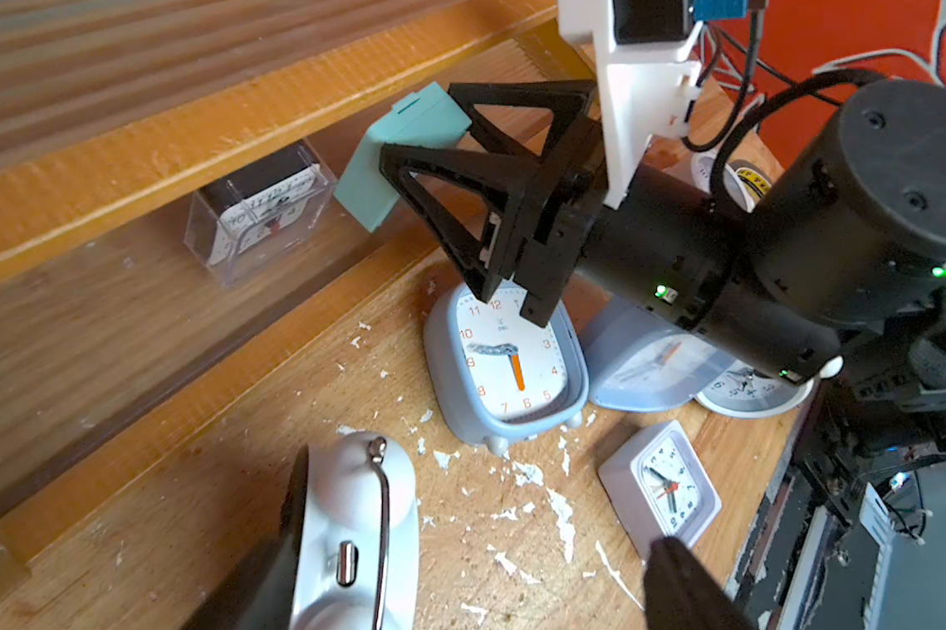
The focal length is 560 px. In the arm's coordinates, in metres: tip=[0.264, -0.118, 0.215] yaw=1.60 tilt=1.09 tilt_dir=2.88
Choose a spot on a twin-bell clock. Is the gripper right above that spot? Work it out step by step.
Twin-bell clock: at (354, 584)
Spot straight below the gripper: (247, 593)
Gap right in the picture ≈ 0.019 m
Gap up in the picture ≈ 0.001 m
Picture right, in the arm's axes = (cos(yaw), sin(yaw)) = (cos(1.60), sin(1.60)) = (-0.029, 1.000)
Picture up, in the arm's axes = (-sin(yaw), cos(yaw)) = (-1.000, -0.029)
Move = gap right · picture right + gap up · picture up = 0.019 · (-0.029, 1.000) + 0.001 · (-1.000, -0.029) = (-0.002, 0.019) m
Goal = tip + move = (0.264, -0.118) + (-0.002, 0.019) = (0.262, -0.099) m
Length of the move = √((-0.002)² + 0.019²) = 0.019 m
Lined up (within 0.02 m)? 0.019 < 0.02, so yes
